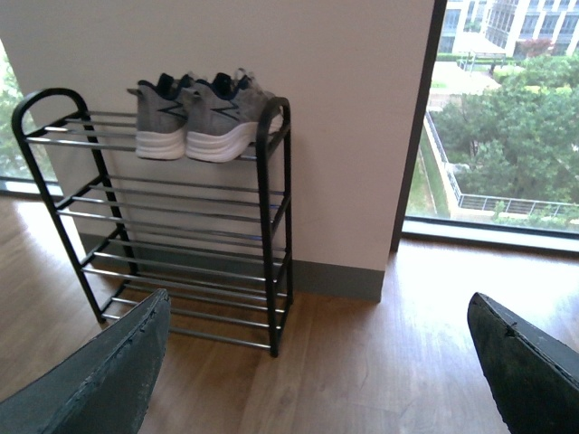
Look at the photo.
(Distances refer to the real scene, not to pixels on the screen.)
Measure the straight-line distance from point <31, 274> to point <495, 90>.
152.7 cm

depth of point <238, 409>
77.8 cm

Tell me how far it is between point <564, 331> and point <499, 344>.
111.0 cm

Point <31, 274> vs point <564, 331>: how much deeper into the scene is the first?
22.8 cm

